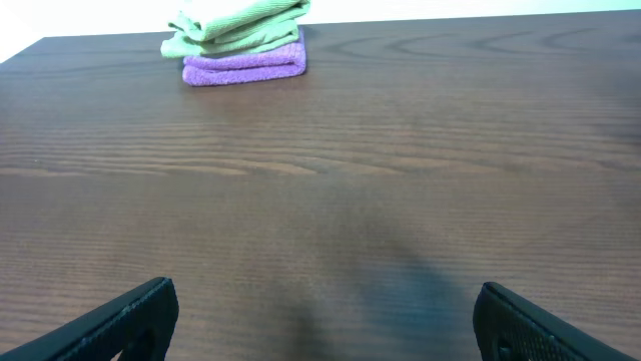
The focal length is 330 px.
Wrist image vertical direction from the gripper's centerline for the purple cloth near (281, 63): Up
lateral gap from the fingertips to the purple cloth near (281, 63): Left 52mm
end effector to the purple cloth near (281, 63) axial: 357mm
